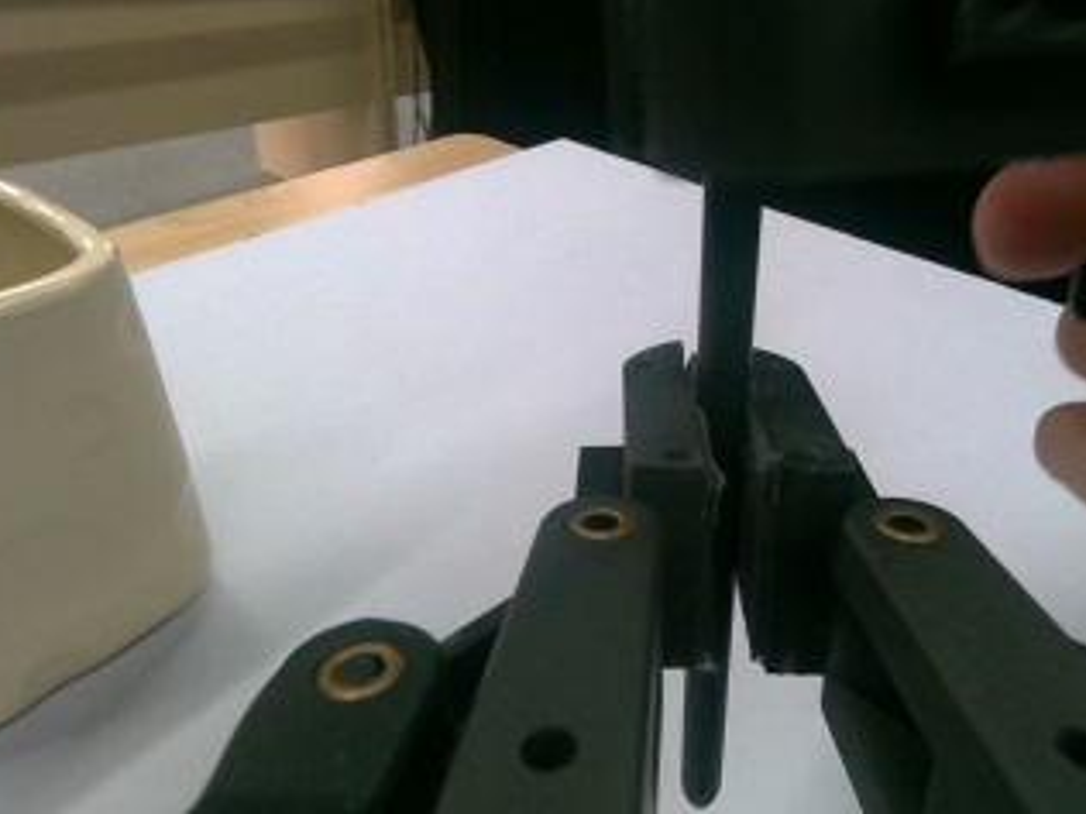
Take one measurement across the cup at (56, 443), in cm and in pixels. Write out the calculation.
Physical size ≈ 11.9 cm
Endpoints: (56, 207), (56, 688)
Size in the image = 688 - 207 = 481 px
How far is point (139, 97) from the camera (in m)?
1.339
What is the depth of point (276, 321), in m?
0.343
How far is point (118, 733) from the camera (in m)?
0.187
